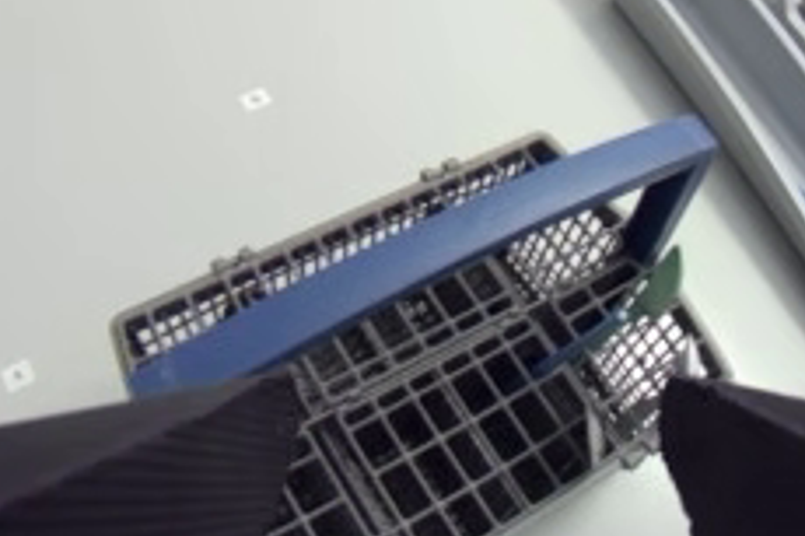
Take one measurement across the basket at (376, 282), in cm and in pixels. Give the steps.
Physical size ≈ 14.6 cm
Edge pixels: (387, 198), (548, 506)
Size in pixels = √((548 − 387)² + (506 − 198)²) = 348 px
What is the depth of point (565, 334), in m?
0.319
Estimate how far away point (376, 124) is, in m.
0.514
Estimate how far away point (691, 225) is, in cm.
51.1
